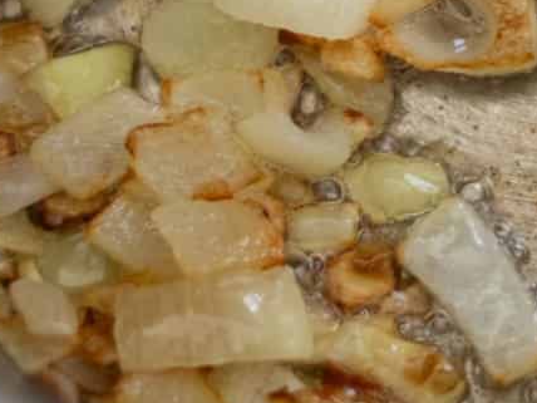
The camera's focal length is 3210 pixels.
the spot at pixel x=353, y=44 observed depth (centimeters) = 37.3
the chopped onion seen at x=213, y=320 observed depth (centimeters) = 35.4
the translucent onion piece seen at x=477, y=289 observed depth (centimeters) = 36.6
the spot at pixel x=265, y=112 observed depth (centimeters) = 37.1
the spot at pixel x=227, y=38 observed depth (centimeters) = 37.7
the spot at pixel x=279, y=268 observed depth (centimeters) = 36.1
